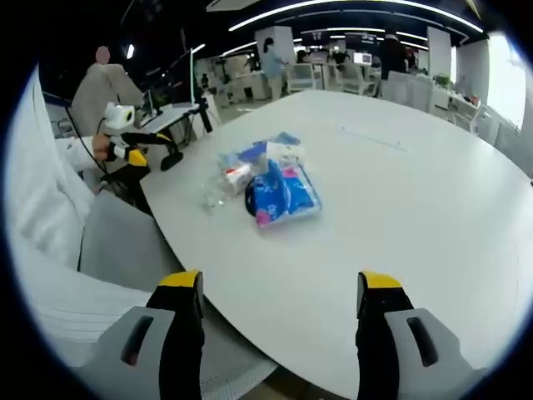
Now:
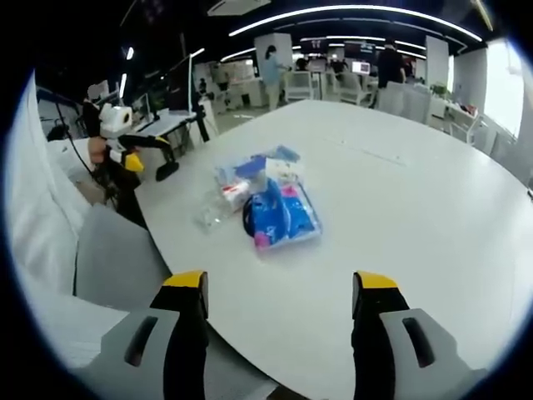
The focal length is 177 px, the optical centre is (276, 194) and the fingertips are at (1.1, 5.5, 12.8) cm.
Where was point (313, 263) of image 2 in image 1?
[313, 239]
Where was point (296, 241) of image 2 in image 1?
[296, 217]
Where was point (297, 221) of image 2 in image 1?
[297, 198]
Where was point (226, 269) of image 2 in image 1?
[228, 247]
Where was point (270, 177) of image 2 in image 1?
[271, 159]
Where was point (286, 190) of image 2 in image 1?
[287, 171]
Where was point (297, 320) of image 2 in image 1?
[297, 296]
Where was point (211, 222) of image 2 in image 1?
[214, 204]
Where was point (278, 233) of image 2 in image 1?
[279, 211]
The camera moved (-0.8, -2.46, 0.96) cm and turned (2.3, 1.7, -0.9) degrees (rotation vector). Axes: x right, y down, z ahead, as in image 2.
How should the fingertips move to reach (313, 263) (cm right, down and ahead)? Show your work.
Match in image 1: (313, 239)
Lens distortion: too large to triangulate
Depth ~ 25.9 cm
Right of the camera ~ 5.9 cm
Down from the camera ~ 11.0 cm
Offset = (right, down, depth) - fingertips = (5.9, 11.0, 25.9) - (1.1, 5.5, 12.8) = (4.8, 5.5, 13.1) cm
If I closed now, would that point be between the fingertips? no
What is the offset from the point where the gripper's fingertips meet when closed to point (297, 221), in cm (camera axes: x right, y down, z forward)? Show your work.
Match in image 1: (297, 198)
Lens distortion: small
With the camera's turn undone = (297, 198) rotated by (-2.3, -1.7, 0.9) degrees = (292, 205)
Parallax in y = 205 - 221 = -16 px
Pixels from centre = 205 - 194 = 11 px
Depth = (focal length * move down - pixels from centre * move ahead) / parallax = (177 * (-2.46) - 11 * 0.96) / (-16) = (-435.42 - 10.56) / (-16) = -445.98 / (-16) = 27.9 cm
Right of the camera ~ 3.4 cm
Down from the camera ~ 4.4 cm
Offset = (right, down, depth) - fingertips = (3.4, 4.4, 27.9) - (1.1, 5.5, 12.8) = (2.3, -1.1, 15.1) cm
If I closed now, would that point be between the fingertips? no
